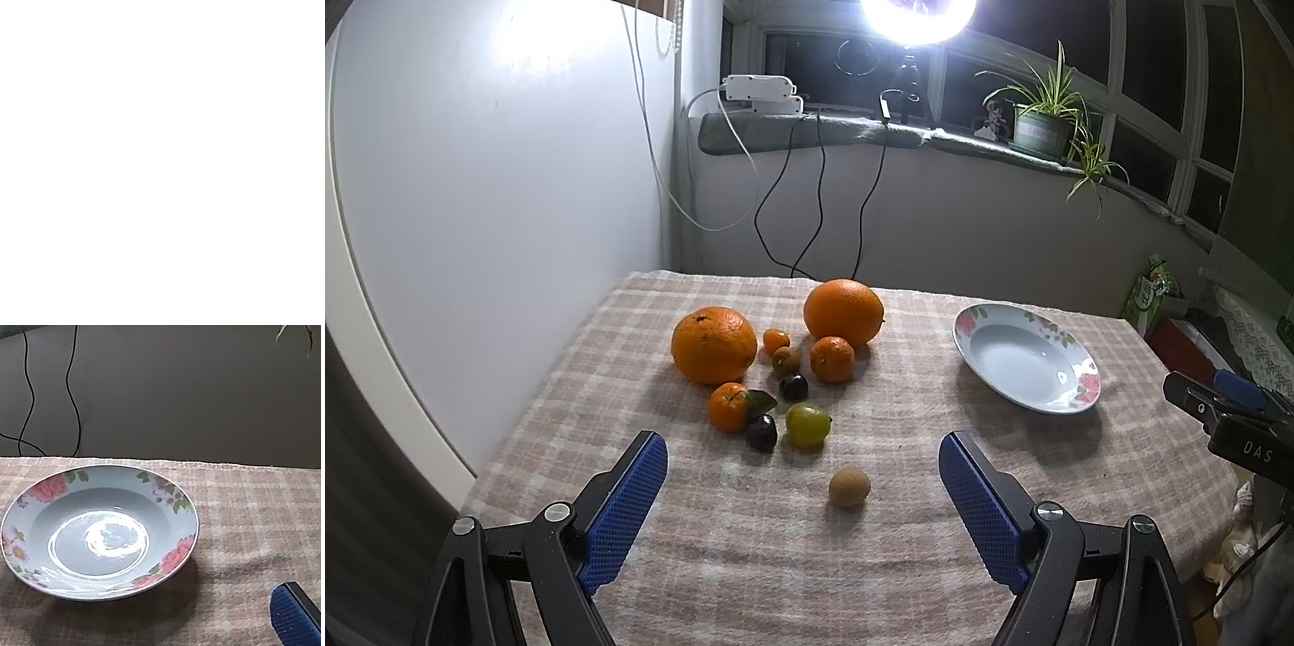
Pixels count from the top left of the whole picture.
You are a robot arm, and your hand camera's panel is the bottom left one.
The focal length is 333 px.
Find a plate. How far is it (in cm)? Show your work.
Location: (21, 503)
Endpoints: (0, 543), (200, 522)
Span in the image = sqrt((200 - 0)**2 + (543 - 522)**2) = 201 px
Physical span ~ 17.7 cm
Distance = focal length * physical span / span in the image = 333 * 17.7 / 201 = 29.3 cm
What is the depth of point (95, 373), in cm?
65.4
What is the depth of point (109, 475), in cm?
36.3
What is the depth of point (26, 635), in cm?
23.0
